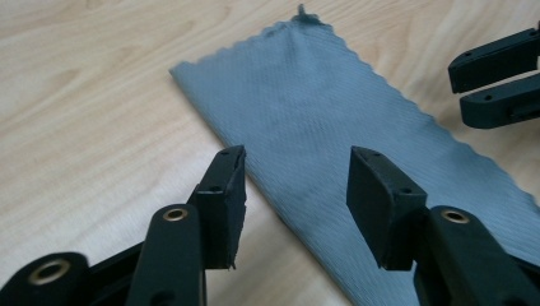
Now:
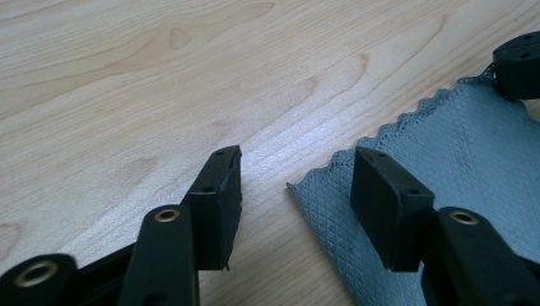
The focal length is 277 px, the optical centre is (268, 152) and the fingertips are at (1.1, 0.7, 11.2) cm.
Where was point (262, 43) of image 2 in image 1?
[156, 3]
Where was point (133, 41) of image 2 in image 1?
[58, 5]
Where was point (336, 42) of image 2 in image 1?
[209, 1]
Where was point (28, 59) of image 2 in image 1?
out of view
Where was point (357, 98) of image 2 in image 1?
[221, 30]
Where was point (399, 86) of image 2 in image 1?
[250, 22]
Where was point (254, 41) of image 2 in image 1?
[149, 2]
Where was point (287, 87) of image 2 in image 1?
[172, 26]
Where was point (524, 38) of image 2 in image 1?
out of view
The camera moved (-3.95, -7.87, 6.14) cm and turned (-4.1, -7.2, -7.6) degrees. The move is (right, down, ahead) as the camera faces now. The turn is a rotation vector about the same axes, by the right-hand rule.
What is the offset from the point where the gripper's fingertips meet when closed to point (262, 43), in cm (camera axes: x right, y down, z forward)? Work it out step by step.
Same point in image 1: (156, 3)
Lens distortion: small
Corrected for the turn = (156, 3) rotated by (4.1, 7.2, 7.6) degrees = (212, -29)
Shift in y = -29 - 43 = -72 px
Pixels from centre = -29 - 152 = -181 px
Depth = (focal length * move down - pixels from centre * move ahead) / shift = (277 * (-7.87) - (-181) * 6.14) / (-72) = (-2179.99 - (-1111.34)) / (-72) = -1068.65 / (-72) = 14.8 cm
Right of the camera = (x - centre x) * depth / focal length = (262 - 268) * 14.8 / 277 = -0.3 cm
Down from the camera = (y - centre y) * depth / focal length = (43 - 152) * 14.8 / 277 = -5.8 cm
Offset = (right, down, depth) - fingertips = (-0.3, -5.8, 14.8) - (1.1, 0.7, 11.2) = (-1.4, -6.5, 3.6) cm
Between the fingers? no
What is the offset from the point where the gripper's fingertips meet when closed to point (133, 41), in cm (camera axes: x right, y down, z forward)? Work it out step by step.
Same point in image 1: (58, 5)
Lens distortion: small
Corrected for the turn = (58, 5) rotated by (4.1, 7.2, 7.6) degrees = (122, -32)
Shift in y = -32 - 41 = -73 px
Pixels from centre = -32 - 152 = -184 px
Depth = (focal length * move down - pixels from centre * move ahead) / shift = (277 * (-7.87) - (-184) * 6.14) / (-73) = (-2179.99 - (-1129.76)) / (-73) = -1050.23 / (-73) = 14.4 cm
Right of the camera = (x - centre x) * depth / focal length = (133 - 268) * 14.4 / 277 = -7.0 cm
Down from the camera = (y - centre y) * depth / focal length = (41 - 152) * 14.4 / 277 = -5.8 cm
Offset = (right, down, depth) - fingertips = (-7.0, -5.8, 14.4) - (1.1, 0.7, 11.2) = (-8.1, -6.5, 3.2) cm
Between the fingers? no
